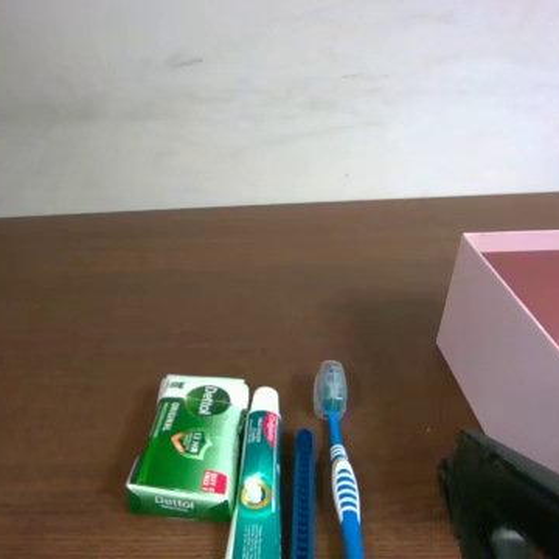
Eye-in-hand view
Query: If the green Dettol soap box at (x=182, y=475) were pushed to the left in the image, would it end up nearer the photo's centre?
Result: no
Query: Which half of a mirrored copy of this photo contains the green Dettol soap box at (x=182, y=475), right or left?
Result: right
